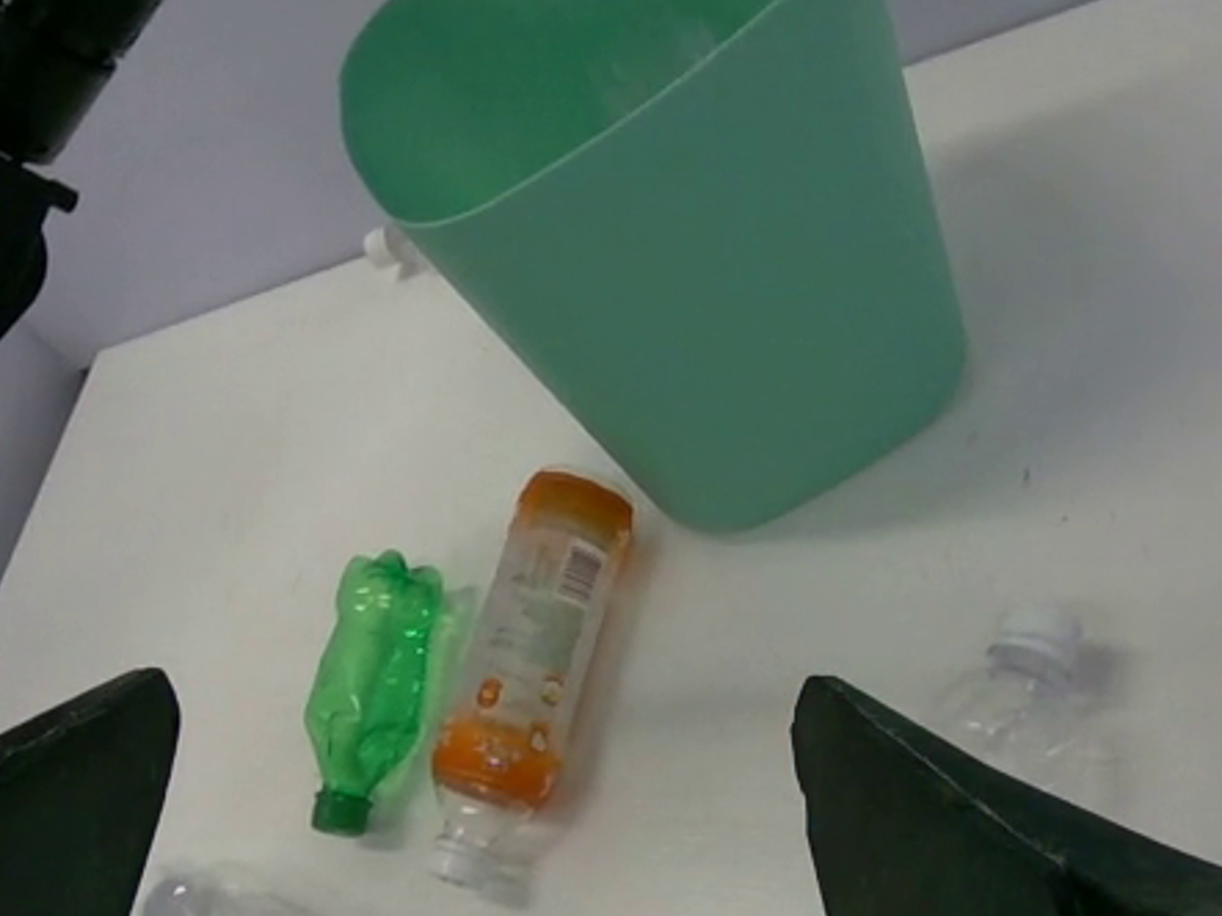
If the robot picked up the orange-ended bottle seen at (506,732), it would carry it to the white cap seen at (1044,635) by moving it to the right in the frame.
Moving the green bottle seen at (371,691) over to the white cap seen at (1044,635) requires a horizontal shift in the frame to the right.
